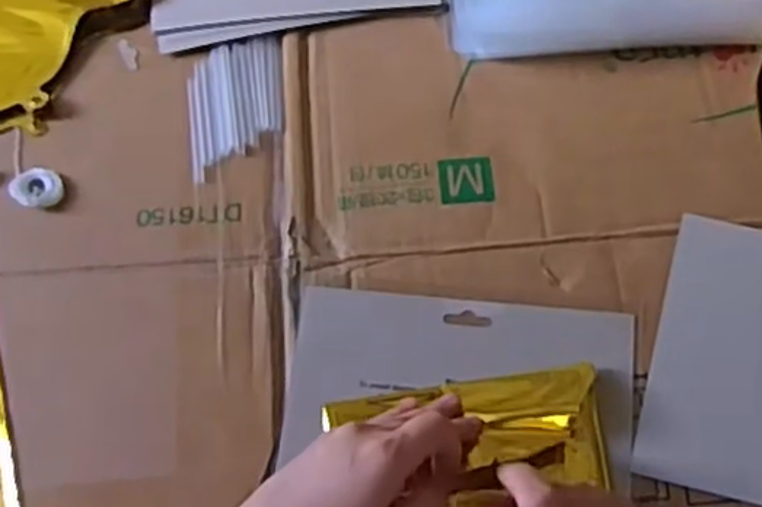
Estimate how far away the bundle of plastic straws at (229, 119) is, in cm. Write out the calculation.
Edge pixels: (204, 57), (203, 182)
Actual span ≈ 8.2 cm
Apparent span = √((204 - 203)² + (182 - 57)²) = 125 px
Focal length ≈ 920 px
Distance = focal length · actual span / apparent span = 920 · 8.2 / 125 = 60.4 cm
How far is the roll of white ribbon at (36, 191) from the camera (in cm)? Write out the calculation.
Edge pixels: (7, 188), (65, 188)
Actual span ≈ 3.6 cm
Apparent span = 65 - 7 = 58 px
Distance = focal length · actual span / apparent span = 920 · 3.6 / 58 = 57.1 cm
